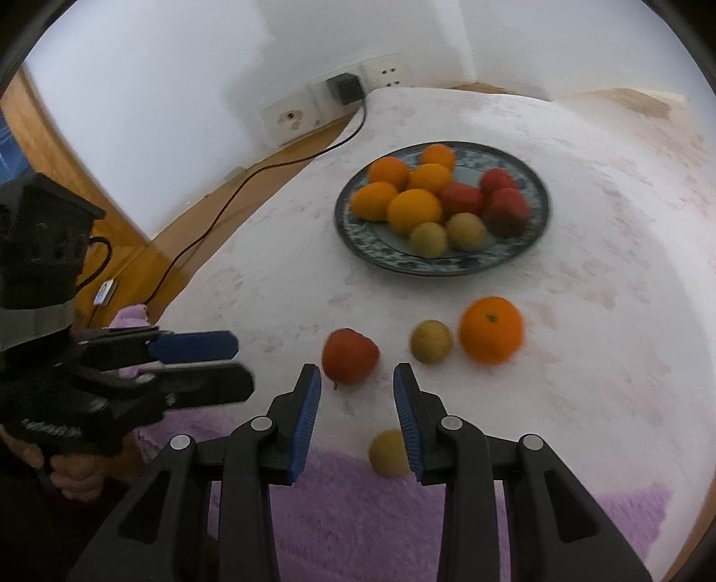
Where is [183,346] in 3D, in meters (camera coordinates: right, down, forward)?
(-0.108, 0.028, 0.143)

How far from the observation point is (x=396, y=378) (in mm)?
113

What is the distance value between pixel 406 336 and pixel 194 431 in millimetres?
160

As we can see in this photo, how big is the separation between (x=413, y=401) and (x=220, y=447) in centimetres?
6.7

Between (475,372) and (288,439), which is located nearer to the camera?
(288,439)

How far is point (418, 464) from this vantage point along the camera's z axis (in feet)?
0.231

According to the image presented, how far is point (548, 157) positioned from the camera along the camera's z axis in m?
0.210

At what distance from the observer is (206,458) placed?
0.206 feet

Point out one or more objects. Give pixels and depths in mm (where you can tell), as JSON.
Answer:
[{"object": "white floral tablecloth", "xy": [604, 403]}, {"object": "red fruit", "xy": [350, 356], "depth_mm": 140}, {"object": "purple blanket", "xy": [358, 515], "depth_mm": 107}, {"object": "yellow-green fruit", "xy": [431, 342], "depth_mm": 134}, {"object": "blue patterned plate", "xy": [372, 237], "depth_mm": 208}]

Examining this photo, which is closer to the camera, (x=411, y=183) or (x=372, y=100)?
(x=411, y=183)

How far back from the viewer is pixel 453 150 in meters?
0.235

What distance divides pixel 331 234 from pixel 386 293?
0.086 meters

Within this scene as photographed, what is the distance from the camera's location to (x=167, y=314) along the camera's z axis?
0.865ft

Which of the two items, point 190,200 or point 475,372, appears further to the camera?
point 190,200

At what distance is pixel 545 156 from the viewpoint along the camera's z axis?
21.3 cm

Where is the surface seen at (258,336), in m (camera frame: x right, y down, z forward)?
(-0.076, 0.027, 0.199)

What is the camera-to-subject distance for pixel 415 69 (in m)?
0.359

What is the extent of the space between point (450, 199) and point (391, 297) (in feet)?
0.263
